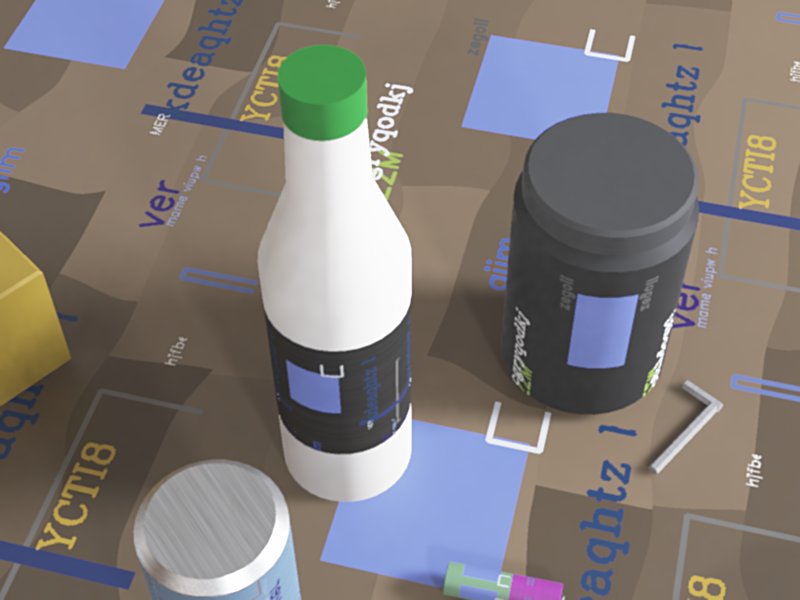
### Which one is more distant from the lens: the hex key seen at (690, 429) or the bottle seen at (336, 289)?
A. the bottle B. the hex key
B

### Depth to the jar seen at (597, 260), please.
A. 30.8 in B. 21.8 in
B

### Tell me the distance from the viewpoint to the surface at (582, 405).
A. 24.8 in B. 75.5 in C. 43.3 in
A

